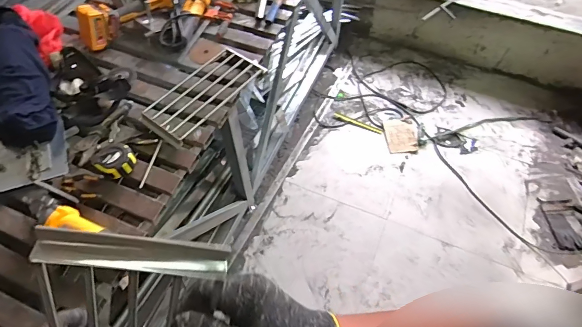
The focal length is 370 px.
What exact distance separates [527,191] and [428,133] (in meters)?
0.530

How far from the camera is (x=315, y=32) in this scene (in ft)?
6.914

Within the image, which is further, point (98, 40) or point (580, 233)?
point (580, 233)

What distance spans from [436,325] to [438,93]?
1.230 metres

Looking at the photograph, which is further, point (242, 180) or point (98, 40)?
point (242, 180)

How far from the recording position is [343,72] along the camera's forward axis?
7.314 ft

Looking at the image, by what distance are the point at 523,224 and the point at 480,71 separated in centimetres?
97.4

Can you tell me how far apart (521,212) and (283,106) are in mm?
1202

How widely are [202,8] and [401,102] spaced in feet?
4.240

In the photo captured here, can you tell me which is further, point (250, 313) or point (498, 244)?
point (498, 244)

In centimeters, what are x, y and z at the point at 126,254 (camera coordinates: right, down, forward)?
(-13.5, 7.5, 30.8)

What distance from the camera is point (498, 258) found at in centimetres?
156.2

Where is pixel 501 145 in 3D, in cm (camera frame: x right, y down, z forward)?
(103.7, -8.9, 184.2)

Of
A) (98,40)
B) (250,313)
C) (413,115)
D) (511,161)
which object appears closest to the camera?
(250,313)

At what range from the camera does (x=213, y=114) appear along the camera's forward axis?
1.009m

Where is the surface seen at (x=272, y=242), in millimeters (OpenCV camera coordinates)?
(-84, 359, 1700)

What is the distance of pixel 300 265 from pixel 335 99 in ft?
3.227

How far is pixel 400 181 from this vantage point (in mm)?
1842

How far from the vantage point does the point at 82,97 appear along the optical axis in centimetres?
101.5

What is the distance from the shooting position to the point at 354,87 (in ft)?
7.150

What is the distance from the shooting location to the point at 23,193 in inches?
35.24

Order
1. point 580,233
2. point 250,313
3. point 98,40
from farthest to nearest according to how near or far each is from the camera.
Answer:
point 580,233 → point 98,40 → point 250,313

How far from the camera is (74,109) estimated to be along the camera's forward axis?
98.9 centimetres
